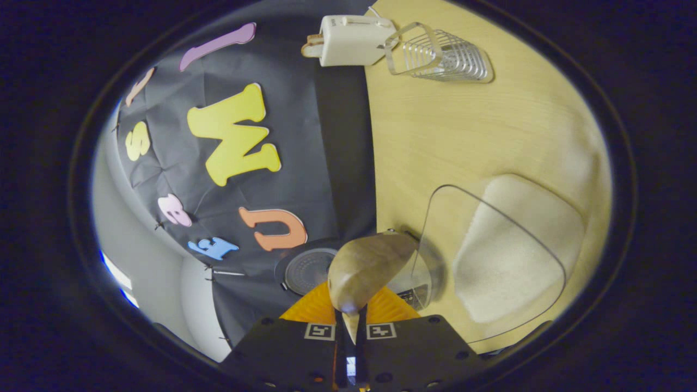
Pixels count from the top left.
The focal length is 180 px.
Question: How far does the surface at (273, 122) lie from the point of view of this shot? Round it.
Answer: 0.46 meters

Question: How far does the surface at (226, 169) lie from the point of view of this shot? Round it.
Answer: 0.52 meters

Question: How far does the surface at (269, 303) lie from the point of view of this shot? Round it.
Answer: 0.85 meters

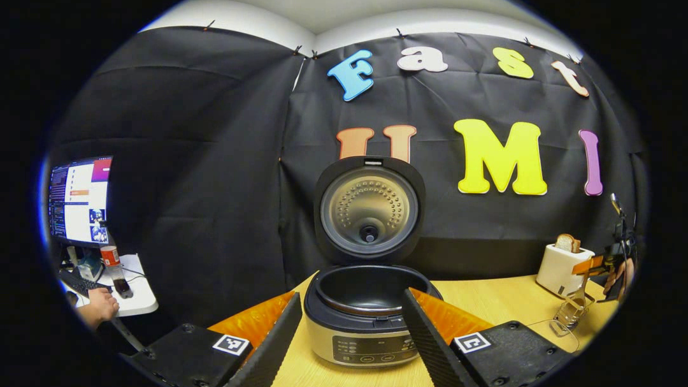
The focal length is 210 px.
Question: How far does the surface at (374, 167) lie from the point of view of this shot? Round it.
Answer: 0.35 meters

Question: How far does the surface at (289, 172) lie from the point of view of this shot? Round it.
Answer: 0.84 meters

Question: How far does the surface at (481, 288) lie from the point of view of this shot? Round it.
Answer: 0.47 meters

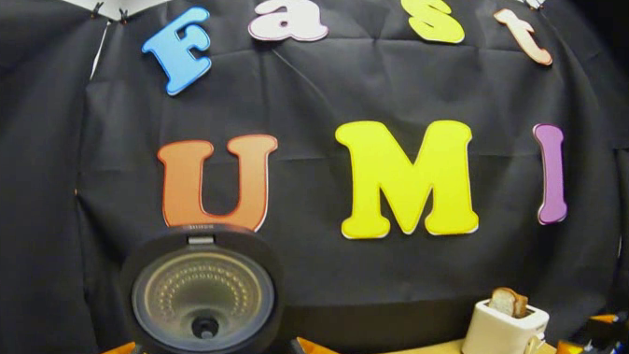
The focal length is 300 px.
Question: How far does the surface at (225, 321) lie from the point of view of this shot? Round it.
Answer: 0.35 meters

Question: How far does the surface at (172, 201) lie from the point of view of this shot? Round it.
Answer: 0.66 meters

Question: How far does the surface at (273, 159) lie from the point of view of this shot? Round it.
Answer: 0.69 meters

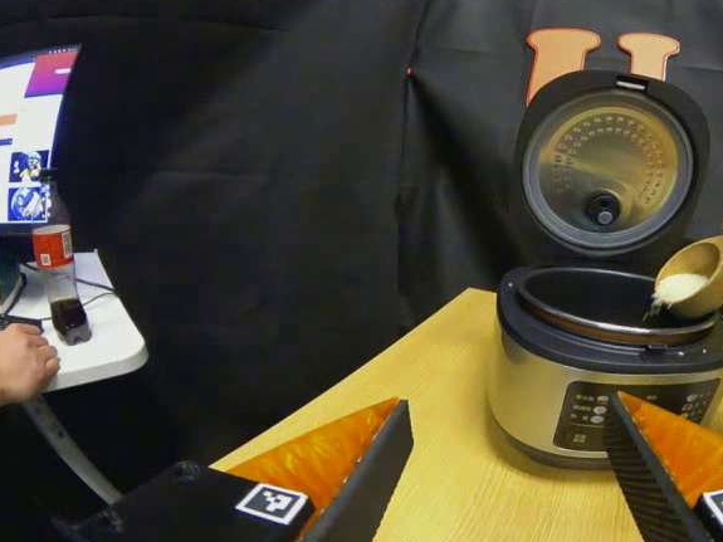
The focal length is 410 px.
Question: How far does the surface at (631, 360) lie from the point of view of this shot? Round it.
Answer: 0.21 meters

Question: How far does the surface at (374, 174) lie from the point of view of this shot? Round it.
Answer: 0.84 meters

Question: How far does the surface at (214, 359) lie from the point of view of this shot? Round it.
Answer: 0.85 meters

